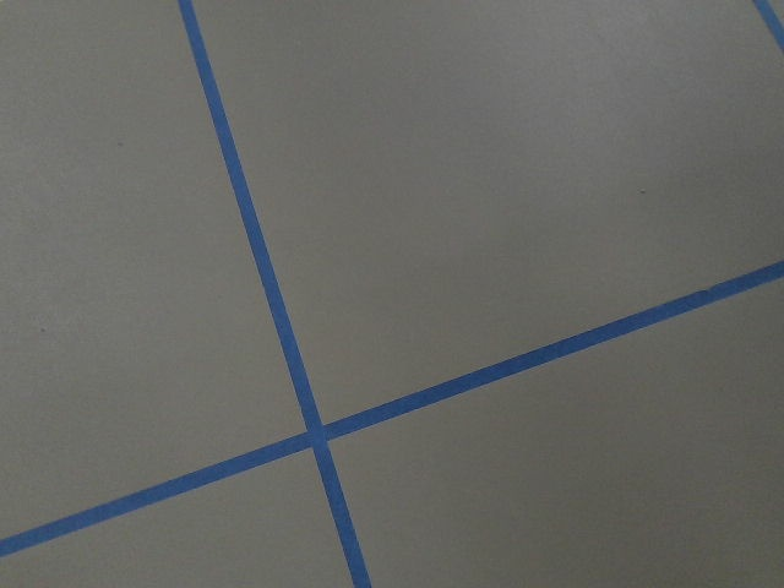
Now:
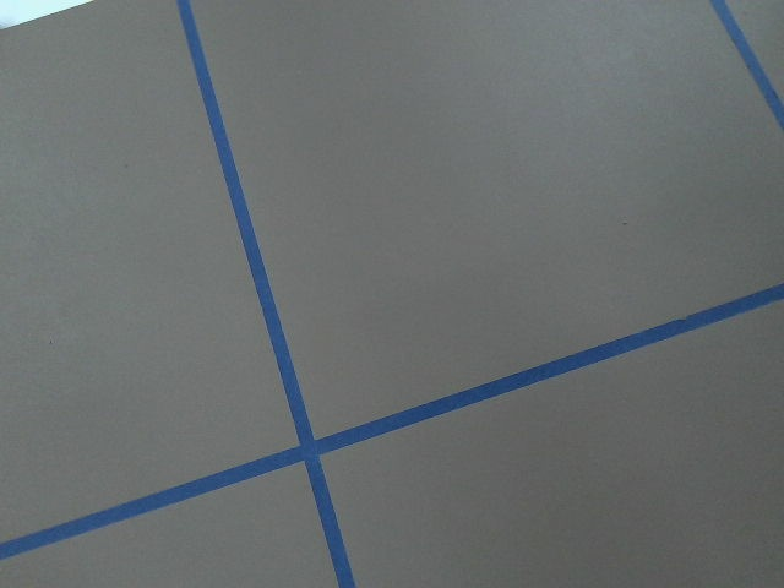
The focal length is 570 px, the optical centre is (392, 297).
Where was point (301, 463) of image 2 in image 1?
[309, 450]
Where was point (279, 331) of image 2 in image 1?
[283, 312]
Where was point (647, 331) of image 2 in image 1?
[670, 303]
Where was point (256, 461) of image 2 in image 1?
[261, 448]
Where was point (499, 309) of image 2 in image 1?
[513, 284]
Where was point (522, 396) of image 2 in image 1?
[540, 374]
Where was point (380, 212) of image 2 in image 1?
[385, 186]
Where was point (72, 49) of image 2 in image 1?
[60, 25]
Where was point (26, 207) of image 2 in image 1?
[15, 190]
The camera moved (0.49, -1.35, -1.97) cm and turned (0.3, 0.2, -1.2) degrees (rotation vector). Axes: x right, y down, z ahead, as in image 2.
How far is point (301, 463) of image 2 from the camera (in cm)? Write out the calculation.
In image 1: (309, 450)
Lens distortion: small
With the camera's turn undone = (309, 450) rotated by (-0.3, -0.2, 1.2) degrees = (304, 451)
Disparity in y = 451 - 463 = -12 px
Pixels from centre = 451 - 297 = 154 px
Depth = (focal length * move down - pixels from centre * move ahead) / disparity = (570 * (-1.35) - 154 * (-1.97)) / (-12) = (-769.5 - (-303.38)) / (-12) = -466.12 / (-12) = 38.8 cm
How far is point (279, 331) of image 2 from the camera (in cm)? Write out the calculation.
In image 1: (283, 312)
Lens distortion: small
With the camera's turn undone = (283, 312) rotated by (-0.3, -0.2, 1.2) degrees = (281, 313)
Disparity in y = 313 - 331 = -18 px
Pixels from centre = 313 - 297 = 16 px
Depth = (focal length * move down - pixels from centre * move ahead) / disparity = (570 * (-1.35) - 16 * (-1.97)) / (-18) = (-769.5 - (-31.52)) / (-18) = -737.98 / (-18) = 41.0 cm
